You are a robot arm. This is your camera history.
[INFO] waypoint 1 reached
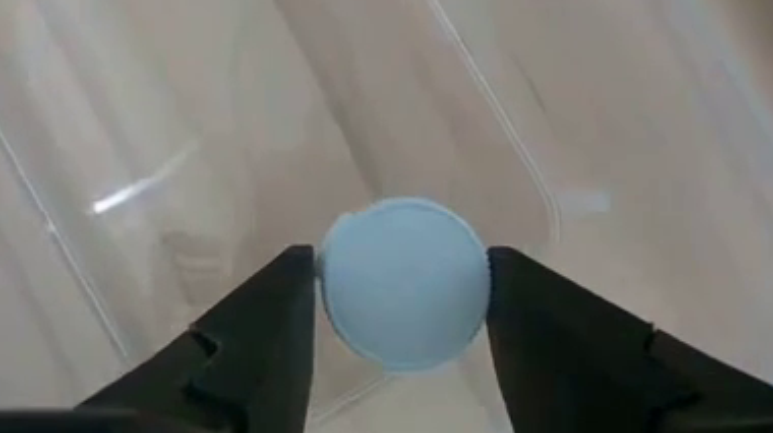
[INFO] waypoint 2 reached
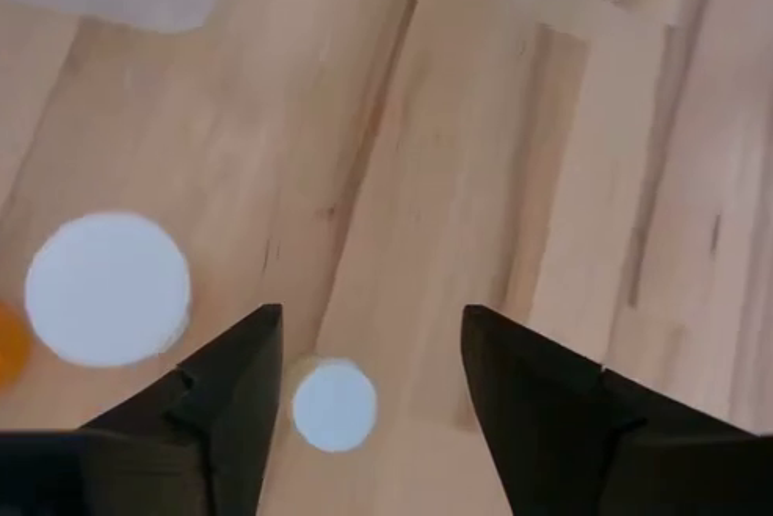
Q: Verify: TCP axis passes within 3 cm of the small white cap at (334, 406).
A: No
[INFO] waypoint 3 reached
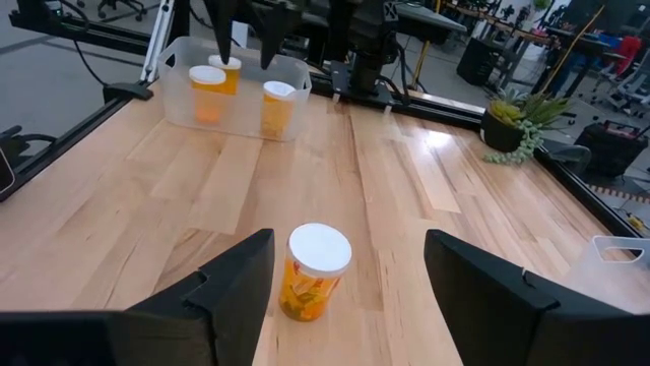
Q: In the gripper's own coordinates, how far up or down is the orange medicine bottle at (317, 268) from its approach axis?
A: Down by 7 cm
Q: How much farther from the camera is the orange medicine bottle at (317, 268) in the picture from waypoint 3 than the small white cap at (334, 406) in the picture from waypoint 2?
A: 6 cm
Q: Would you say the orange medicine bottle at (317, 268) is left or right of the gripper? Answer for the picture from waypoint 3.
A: Left
